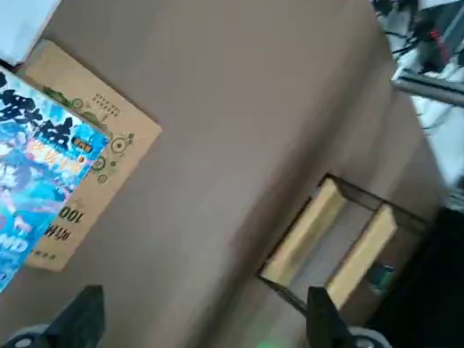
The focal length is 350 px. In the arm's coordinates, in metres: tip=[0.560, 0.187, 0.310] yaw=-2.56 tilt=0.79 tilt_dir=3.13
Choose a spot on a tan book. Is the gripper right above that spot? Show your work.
Tan book: pixel (49, 69)
Spot straight below the gripper: (43, 123)
Offset right in the image ≈ 0.022 m
Offset up in the image ≈ 0.045 m
Image right, in the arm's axes = (cos(yaw), sin(yaw)) = (cos(-2.56), sin(-2.56)) = (-0.836, -0.549)
Image up, in the arm's axes = (-sin(yaw), cos(yaw)) = (0.549, -0.836)
Move = offset right × image right + offset up × image up = 0.022 × (-0.836, -0.549) + 0.045 × (0.549, -0.836) = (0.006, -0.050) m
New position = tip + move = (0.560, 0.187) + (0.006, -0.050) = (0.566, 0.137) m
Distance to move = √(0.006² + (-0.050)²) = 0.050 m
Lined up (within 0.02 m)? 0.050 ≥ 0.02, so no
